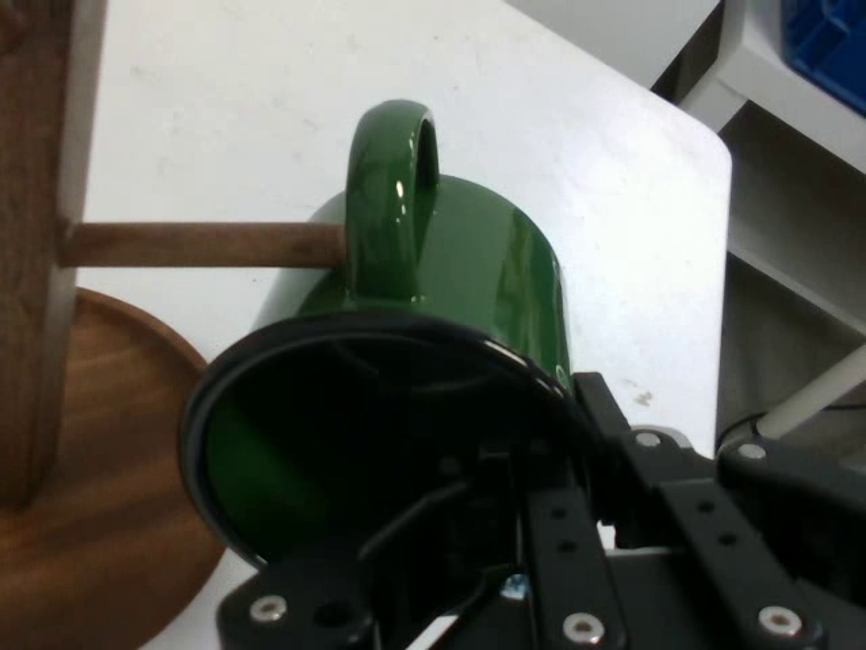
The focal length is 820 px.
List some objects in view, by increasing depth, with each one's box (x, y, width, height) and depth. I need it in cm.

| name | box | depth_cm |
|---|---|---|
| round wooden plate | [0, 290, 223, 360] | 25.9 |
| blue plastic bin | [782, 0, 84, 115] | 91.0 |

